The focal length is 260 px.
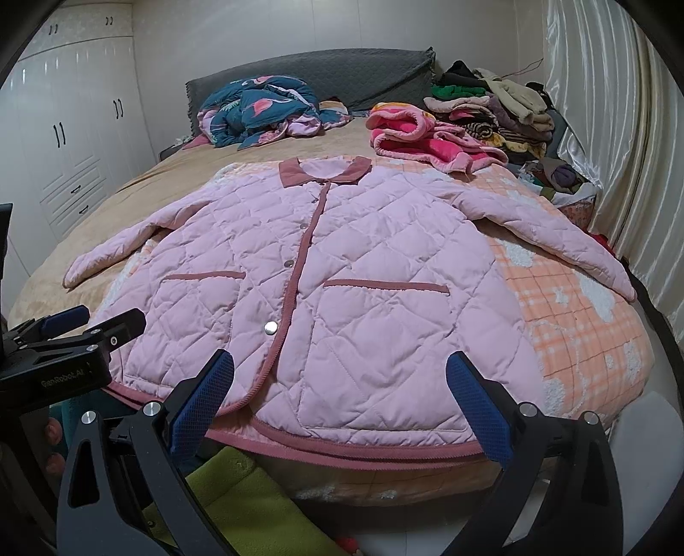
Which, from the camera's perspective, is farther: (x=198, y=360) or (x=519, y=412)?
(x=198, y=360)

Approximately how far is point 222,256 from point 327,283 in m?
0.17

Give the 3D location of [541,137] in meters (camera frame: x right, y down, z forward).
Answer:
(1.357, -0.969, 1.177)

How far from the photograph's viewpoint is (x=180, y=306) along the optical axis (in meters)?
0.28

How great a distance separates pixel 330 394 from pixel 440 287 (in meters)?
0.17

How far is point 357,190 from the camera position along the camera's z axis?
0.51 m

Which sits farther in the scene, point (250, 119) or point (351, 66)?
point (351, 66)

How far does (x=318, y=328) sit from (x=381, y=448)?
128 mm

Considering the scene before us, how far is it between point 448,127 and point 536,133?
43.84 inches

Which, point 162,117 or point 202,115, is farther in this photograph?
point 162,117

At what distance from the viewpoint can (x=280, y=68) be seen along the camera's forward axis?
5.156 feet

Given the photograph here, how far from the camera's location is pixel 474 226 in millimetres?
376

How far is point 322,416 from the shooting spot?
7.59 inches

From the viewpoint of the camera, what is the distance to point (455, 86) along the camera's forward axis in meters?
1.31

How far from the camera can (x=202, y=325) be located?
0.852 ft

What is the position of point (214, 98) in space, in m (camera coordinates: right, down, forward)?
(-0.872, -1.260, 1.338)

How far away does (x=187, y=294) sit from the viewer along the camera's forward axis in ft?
0.96

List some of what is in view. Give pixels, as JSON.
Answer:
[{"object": "full white wardrobe", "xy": [73, 141]}, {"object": "green cloth", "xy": [240, 496]}, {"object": "curtain", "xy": [607, 128]}, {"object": "orange plaid blanket", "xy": [573, 317]}]
